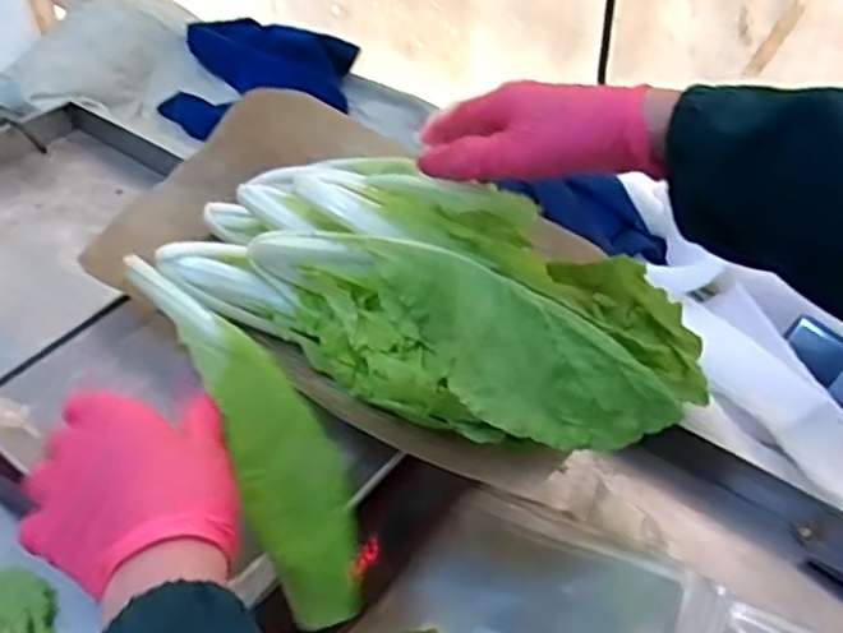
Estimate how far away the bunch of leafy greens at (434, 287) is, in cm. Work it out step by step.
Opposite edges: (202, 215), (707, 381)
Real size ≈ 33.7 cm
Apparent size = √((707 − 202)² + (381 − 215)²) = 532 px
Focal length ≈ 820 px
Depth = focal length × real size ÷ apparent size = 820 × 33.7 ÷ 532 = 51.9 cm
